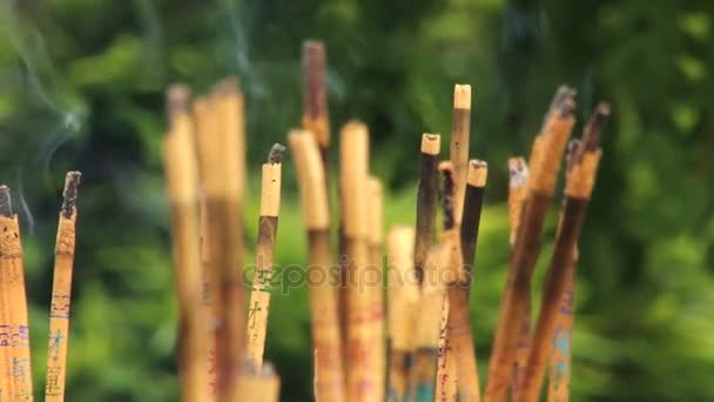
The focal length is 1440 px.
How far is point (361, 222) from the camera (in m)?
0.407
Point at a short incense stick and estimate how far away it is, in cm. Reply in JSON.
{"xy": [513, 220], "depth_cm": 50.1}
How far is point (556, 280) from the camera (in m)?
0.417
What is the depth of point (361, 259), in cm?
41.4
